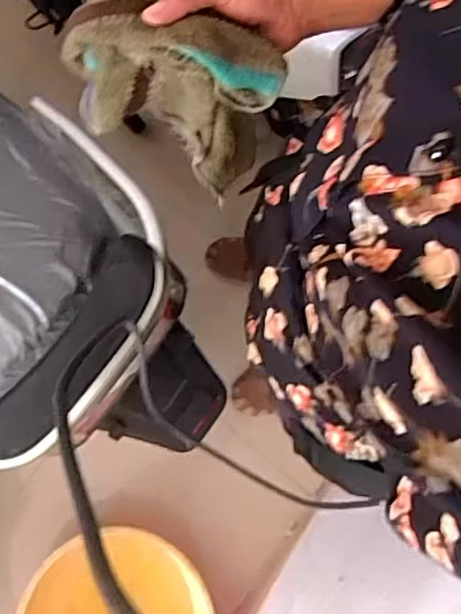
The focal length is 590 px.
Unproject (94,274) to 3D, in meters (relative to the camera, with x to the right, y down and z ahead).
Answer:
(-0.148, -0.040, 0.616)

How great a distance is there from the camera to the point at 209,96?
0.435 metres

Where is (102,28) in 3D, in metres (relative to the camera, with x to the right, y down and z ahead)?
(-0.092, -0.198, 0.381)

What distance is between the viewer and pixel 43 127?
0.684 meters

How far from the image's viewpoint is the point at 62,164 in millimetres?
653

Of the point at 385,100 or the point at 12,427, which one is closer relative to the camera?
the point at 385,100

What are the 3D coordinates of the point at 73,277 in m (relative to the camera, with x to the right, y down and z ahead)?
(-0.168, -0.036, 0.607)

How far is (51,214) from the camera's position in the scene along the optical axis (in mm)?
610

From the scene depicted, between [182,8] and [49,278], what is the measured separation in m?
0.326

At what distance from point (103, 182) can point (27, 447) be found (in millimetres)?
371

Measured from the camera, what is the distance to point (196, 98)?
0.438 m

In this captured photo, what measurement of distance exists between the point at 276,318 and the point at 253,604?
112.5 cm

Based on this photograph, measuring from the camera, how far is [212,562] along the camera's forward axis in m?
1.425

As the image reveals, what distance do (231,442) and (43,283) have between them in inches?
34.58

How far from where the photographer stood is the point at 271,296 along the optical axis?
1.570ft

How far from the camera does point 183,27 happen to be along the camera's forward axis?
0.379m

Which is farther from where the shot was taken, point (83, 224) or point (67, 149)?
point (67, 149)

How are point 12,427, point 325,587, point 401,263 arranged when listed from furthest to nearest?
point 325,587, point 12,427, point 401,263

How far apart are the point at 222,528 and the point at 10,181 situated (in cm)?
106.3

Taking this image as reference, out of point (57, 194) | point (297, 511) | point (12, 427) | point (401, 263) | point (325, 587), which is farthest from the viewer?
point (297, 511)

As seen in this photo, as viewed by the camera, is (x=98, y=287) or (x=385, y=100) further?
(x=98, y=287)

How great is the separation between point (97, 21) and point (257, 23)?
0.387 ft

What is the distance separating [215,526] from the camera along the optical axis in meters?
1.455
